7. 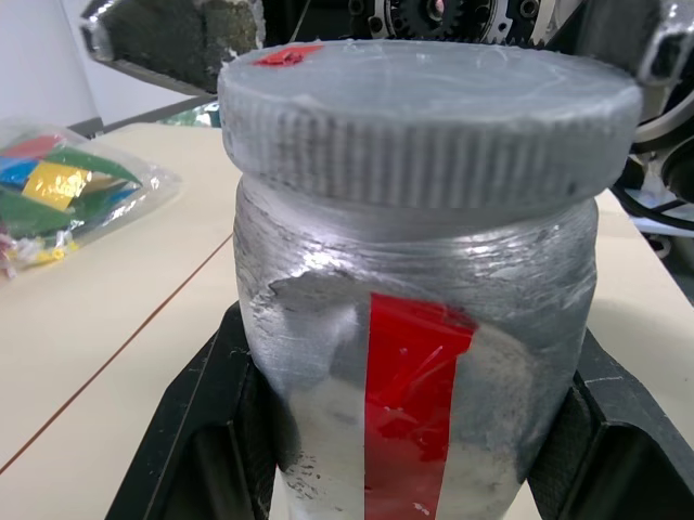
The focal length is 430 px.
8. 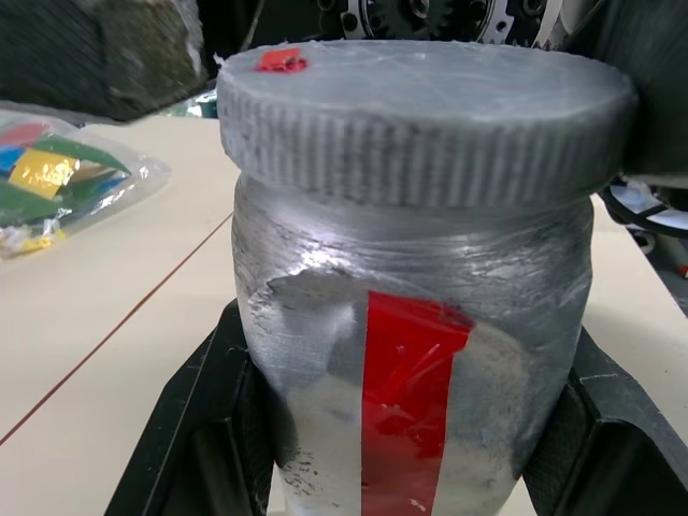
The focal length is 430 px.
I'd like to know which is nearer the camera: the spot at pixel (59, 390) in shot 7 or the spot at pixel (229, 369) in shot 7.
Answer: The spot at pixel (229, 369) in shot 7, by the look of it.
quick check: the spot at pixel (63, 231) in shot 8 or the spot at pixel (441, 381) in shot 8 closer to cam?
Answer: The spot at pixel (441, 381) in shot 8 is the nearer one.
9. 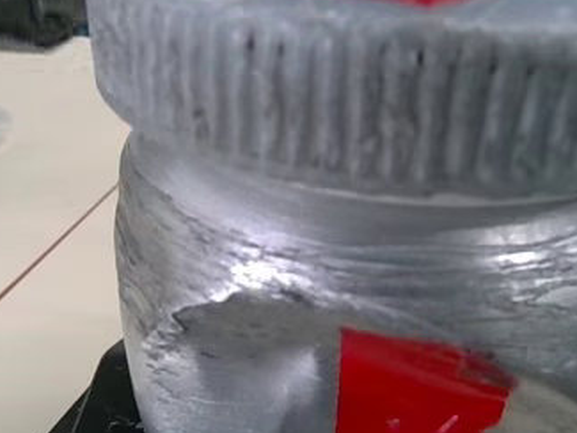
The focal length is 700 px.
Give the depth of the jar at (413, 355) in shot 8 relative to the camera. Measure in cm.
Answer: Approximately 5.4 cm.
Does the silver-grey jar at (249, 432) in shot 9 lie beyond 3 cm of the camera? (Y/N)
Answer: Y
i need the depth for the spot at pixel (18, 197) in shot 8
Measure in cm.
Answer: It's roughly 30.8 cm from the lens.
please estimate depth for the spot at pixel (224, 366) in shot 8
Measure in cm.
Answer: Roughly 6.4 cm from the viewpoint.
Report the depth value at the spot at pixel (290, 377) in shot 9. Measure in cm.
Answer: Roughly 5.4 cm from the viewpoint.
